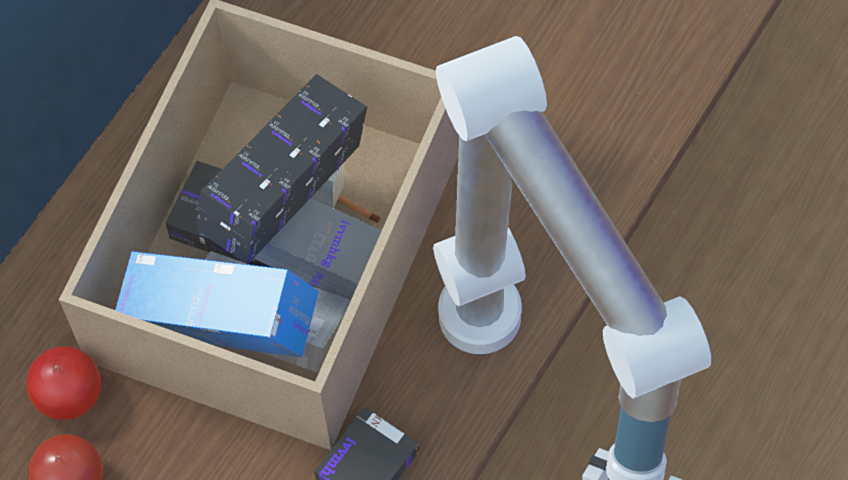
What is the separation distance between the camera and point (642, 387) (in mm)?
2000

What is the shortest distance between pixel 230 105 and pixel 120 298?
13.76 inches

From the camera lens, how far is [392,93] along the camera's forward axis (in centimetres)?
248.9

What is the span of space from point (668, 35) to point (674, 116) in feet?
0.365

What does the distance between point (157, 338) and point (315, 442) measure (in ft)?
0.744

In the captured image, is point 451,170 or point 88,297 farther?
point 451,170

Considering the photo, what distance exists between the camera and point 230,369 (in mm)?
2303

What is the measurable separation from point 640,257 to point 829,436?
37.6cm

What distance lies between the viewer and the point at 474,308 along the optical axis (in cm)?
239.2

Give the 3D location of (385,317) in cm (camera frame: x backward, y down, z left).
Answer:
(-246.4, 8.7, 4.3)

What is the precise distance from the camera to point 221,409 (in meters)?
2.435

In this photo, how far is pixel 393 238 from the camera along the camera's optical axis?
2363 mm

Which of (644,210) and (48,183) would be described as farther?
(48,183)

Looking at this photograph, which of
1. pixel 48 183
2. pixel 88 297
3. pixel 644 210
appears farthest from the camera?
pixel 48 183

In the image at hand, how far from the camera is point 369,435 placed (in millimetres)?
2391

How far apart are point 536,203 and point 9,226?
1347 mm

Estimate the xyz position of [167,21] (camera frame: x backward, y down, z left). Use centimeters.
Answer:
(-326.1, -32.6, 38.2)

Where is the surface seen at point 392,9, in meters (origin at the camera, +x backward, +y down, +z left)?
(-2.660, -0.280, 0.038)

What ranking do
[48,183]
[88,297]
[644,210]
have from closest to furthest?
[88,297] → [644,210] → [48,183]

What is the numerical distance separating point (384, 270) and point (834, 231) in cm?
104.3

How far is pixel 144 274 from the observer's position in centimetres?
235.1

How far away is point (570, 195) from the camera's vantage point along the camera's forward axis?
6.412 feet
